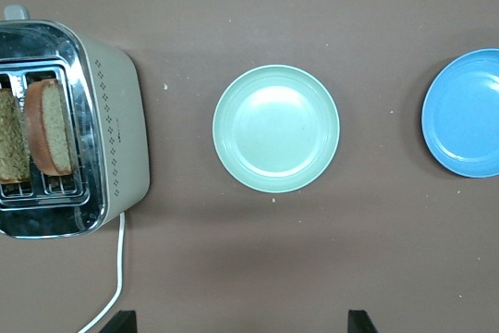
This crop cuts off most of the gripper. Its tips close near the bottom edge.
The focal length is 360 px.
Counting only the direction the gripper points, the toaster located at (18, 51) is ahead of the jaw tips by 24.0 cm.
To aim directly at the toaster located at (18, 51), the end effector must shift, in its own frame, up.
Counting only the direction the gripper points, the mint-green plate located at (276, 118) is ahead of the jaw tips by 42.3 cm.
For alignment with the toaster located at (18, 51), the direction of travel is left.
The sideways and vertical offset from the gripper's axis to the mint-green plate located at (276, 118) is 2.6 cm right and 12.7 cm up.
